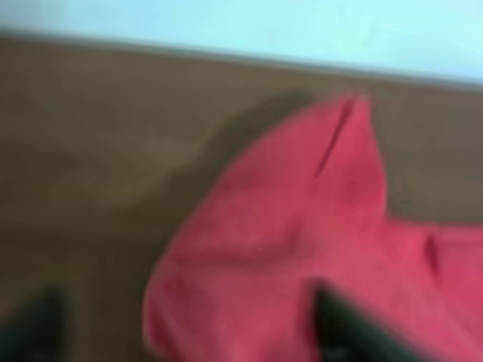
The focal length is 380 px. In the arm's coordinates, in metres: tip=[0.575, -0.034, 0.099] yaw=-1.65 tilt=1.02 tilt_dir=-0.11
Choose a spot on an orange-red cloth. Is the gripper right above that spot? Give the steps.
Orange-red cloth: pixel (288, 230)
Going straight down, the gripper lands at: (176, 346)
Gap right in the image ≈ 0.060 m
Gap up in the image ≈ 0.058 m
Image right, in the arm's axes = (cos(yaw), sin(yaw)) = (cos(-1.65), sin(-1.65)) = (-0.079, -0.997)
Image up, in the arm's axes = (-sin(yaw), cos(yaw)) = (0.997, -0.079)
Move = gap right · image right + gap up · image up = 0.060 · (-0.079, -0.997) + 0.058 · (0.997, -0.079) = (0.053, -0.064) m
Target = tip + move = (0.575, -0.034) + (0.053, -0.064) = (0.628, -0.098) m
Length of the move = √(0.053² + (-0.064)²) = 0.083 m
Lined up (within 0.02 m)? 0.083 ≥ 0.02, so no
